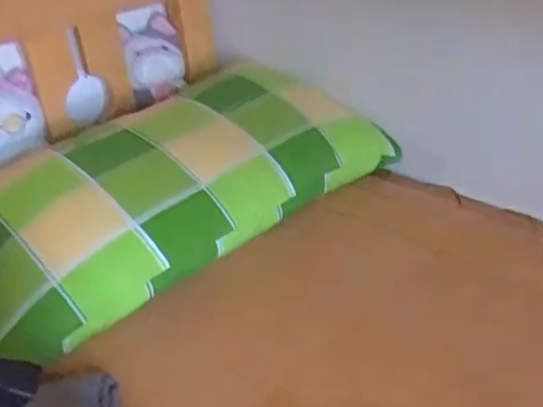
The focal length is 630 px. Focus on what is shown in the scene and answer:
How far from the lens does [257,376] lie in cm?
73.9

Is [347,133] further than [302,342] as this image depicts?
Yes

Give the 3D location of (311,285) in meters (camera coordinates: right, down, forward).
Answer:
(0.052, 0.108, 0.829)

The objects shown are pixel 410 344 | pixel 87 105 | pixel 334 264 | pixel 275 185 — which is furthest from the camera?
pixel 87 105

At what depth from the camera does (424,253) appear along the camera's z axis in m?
0.899

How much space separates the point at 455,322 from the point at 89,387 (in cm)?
43.9

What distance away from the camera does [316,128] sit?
1.052 m

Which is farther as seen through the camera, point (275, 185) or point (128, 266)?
point (275, 185)

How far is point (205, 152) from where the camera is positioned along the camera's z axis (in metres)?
0.977

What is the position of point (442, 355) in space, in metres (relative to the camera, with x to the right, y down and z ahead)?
(0.201, 0.180, 0.739)

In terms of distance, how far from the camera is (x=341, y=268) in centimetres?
84.2

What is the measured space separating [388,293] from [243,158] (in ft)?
1.030

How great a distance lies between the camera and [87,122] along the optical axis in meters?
1.138

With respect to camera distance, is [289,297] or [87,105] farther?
[87,105]

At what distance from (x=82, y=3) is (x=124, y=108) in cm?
21.3

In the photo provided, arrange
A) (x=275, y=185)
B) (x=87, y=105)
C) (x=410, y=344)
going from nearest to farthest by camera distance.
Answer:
(x=410, y=344) < (x=275, y=185) < (x=87, y=105)

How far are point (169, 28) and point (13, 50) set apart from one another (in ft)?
0.923

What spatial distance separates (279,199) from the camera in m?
0.950

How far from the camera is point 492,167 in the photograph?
1.089 m

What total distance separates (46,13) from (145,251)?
1.924ft

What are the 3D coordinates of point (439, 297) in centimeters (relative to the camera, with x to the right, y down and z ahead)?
(22.0, 12.3, 82.2)

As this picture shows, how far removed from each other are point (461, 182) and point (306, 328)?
1.805 ft

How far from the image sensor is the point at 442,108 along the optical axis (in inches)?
39.90
